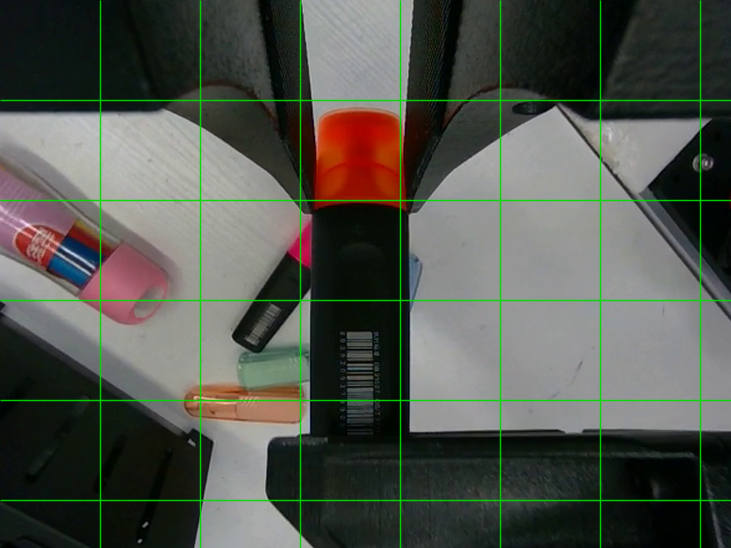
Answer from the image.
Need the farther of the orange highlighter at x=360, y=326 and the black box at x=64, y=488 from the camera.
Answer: The black box
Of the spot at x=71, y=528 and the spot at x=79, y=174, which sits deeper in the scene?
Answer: The spot at x=79, y=174
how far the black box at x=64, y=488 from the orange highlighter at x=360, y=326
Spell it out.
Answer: Twenty-one centimetres
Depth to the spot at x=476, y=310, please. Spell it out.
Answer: Thirty-seven centimetres
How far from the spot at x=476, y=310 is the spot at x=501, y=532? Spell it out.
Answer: Twenty-nine centimetres
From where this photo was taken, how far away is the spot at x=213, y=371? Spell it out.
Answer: Thirty-five centimetres
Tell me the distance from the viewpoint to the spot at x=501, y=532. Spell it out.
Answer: Nine centimetres
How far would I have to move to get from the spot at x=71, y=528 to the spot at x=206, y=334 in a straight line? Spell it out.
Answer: Fourteen centimetres
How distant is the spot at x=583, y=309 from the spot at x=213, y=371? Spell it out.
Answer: Twenty-nine centimetres
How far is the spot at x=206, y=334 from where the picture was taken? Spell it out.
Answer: Thirty-four centimetres
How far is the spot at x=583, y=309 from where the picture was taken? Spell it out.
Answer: Thirty-nine centimetres
